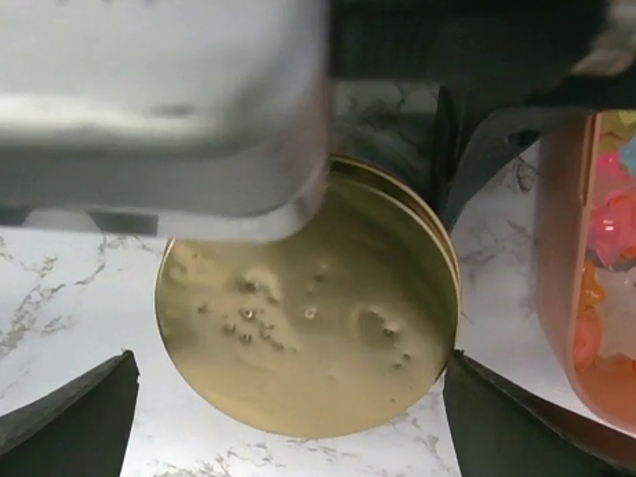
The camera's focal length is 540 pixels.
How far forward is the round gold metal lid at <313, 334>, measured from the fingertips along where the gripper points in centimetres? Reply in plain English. Projected onto the approach axis, the distance from the fingertips to the round gold metal lid at <313, 334> comes to 0.5 cm.
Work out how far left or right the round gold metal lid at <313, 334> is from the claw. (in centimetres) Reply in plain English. Relative to the jaws, the side-to-side position of the round gold metal lid at <313, 334> is 0.7 cm right.
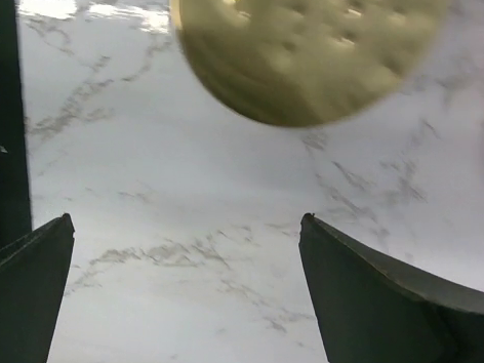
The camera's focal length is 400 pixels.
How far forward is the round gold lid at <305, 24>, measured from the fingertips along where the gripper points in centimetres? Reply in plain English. Projected onto the approach axis, the distance from the fingertips to the round gold lid at <305, 24> comes to 3.2 cm.
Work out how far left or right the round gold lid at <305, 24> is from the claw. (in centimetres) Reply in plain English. Relative to the jaws, the side-to-side position of the round gold lid at <305, 24> is 3.7 cm right.
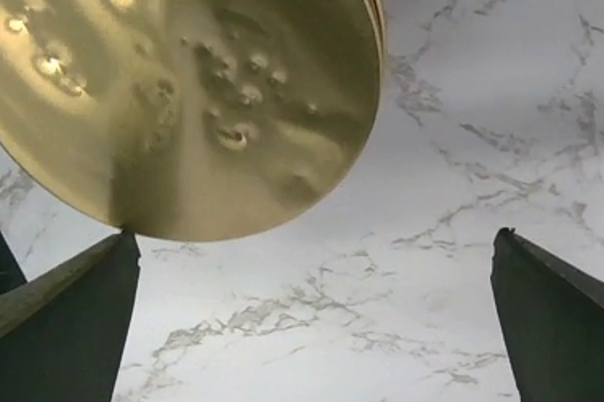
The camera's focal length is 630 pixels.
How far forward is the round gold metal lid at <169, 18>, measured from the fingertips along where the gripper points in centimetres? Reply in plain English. Projected onto the approach axis, the distance from the fingertips to the round gold metal lid at <169, 18> comes to 1.2 cm.
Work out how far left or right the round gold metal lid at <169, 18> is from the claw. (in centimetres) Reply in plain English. Relative to the jaws, the side-to-side position of the round gold metal lid at <169, 18> is 2.5 cm left.
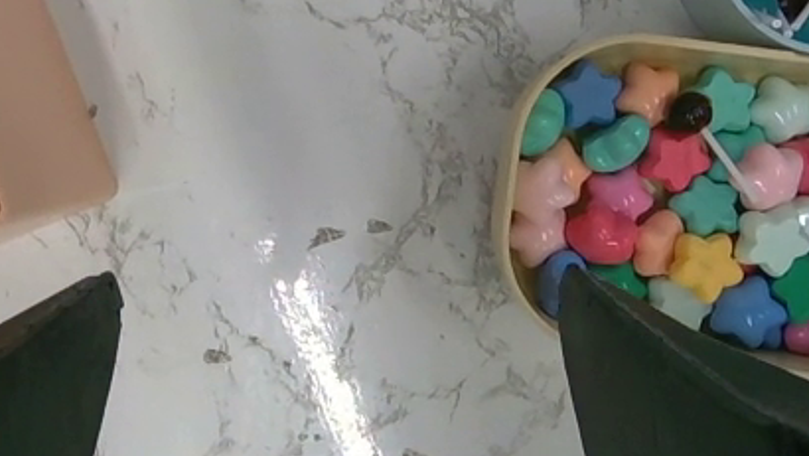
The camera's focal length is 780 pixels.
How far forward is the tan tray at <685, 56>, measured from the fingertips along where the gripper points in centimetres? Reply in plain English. Projected onto the approach axis, the distance from the fingertips to the tan tray at <685, 56> comes to 11.3 cm.
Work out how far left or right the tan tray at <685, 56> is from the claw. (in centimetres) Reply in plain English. Relative to the jaws, the side-to-side position of the tan tray at <685, 56> is 11.2 cm right.
